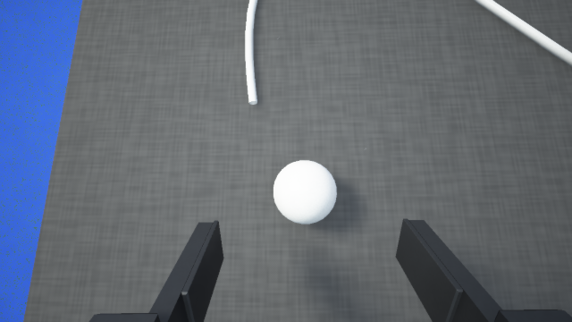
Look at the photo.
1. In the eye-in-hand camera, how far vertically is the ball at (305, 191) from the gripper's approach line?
0.9 centimeters up
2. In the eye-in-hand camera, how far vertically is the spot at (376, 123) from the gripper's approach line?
3.2 centimeters up
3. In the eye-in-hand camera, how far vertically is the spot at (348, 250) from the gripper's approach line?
4.4 centimeters down
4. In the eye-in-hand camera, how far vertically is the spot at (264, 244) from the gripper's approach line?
4.2 centimeters down
